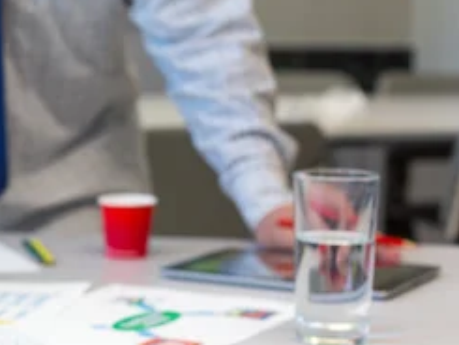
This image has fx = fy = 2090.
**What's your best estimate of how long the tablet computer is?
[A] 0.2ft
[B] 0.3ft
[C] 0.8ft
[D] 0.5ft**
C

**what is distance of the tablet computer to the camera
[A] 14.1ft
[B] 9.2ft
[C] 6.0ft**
C

